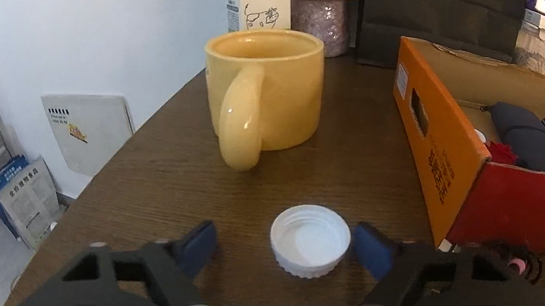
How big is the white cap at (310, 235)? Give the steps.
Real span: about 4.1 cm
Edge pixels: (288, 272), (327, 207)
Span in pixels = sqrt((327 - 288)^2 + (272 - 207)^2) = 76 px
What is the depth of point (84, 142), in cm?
81.8
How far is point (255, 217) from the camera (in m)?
0.18
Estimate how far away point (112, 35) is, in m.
0.59
